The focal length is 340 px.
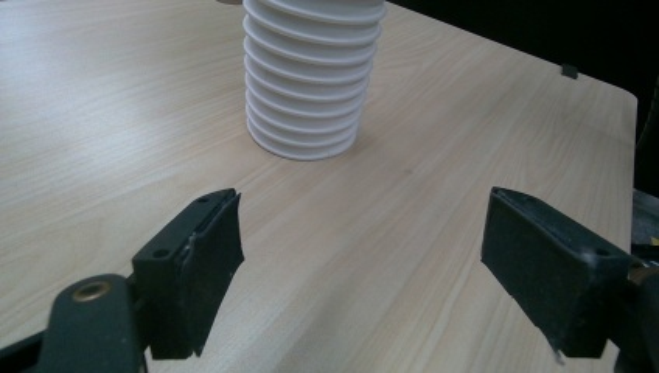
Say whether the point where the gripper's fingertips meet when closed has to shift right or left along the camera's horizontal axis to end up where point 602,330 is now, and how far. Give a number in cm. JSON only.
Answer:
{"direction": "right", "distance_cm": 4.2}

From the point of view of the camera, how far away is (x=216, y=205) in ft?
0.285

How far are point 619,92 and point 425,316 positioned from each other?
477 mm

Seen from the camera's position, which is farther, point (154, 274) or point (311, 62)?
point (311, 62)

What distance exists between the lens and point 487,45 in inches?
19.70

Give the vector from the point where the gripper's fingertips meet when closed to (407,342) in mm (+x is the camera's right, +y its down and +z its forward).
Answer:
(27, 66, 45)

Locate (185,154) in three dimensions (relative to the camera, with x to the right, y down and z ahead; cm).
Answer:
(-9.7, -2.2, 22.7)

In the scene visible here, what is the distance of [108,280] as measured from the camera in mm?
65

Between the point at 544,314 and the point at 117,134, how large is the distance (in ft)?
0.846

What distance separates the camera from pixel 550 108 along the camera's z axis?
376mm

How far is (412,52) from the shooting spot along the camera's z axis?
0.430m

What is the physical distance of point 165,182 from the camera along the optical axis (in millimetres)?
207

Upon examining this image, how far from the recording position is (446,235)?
0.211 meters

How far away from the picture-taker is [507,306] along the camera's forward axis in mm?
180

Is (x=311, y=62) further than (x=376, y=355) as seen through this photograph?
Yes

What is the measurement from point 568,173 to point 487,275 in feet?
0.517

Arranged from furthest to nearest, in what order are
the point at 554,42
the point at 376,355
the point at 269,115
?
the point at 554,42 > the point at 269,115 > the point at 376,355

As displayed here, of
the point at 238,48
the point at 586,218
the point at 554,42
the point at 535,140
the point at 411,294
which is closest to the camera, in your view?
the point at 411,294

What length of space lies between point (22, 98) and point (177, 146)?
0.124 meters

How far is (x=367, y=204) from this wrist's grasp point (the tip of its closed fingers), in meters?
0.108

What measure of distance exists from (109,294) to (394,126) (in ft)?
0.857

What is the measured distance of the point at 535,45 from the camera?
1.967 ft

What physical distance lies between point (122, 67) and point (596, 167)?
0.429 m

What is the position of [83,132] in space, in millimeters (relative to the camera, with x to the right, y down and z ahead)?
(-167, -37, 227)

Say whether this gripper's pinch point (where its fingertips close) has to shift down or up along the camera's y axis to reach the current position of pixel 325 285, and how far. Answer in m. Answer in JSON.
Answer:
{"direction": "down", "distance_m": 0.043}

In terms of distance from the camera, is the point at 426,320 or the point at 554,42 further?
the point at 554,42

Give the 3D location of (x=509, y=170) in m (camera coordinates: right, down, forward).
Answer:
(0.146, -0.014, 0.274)
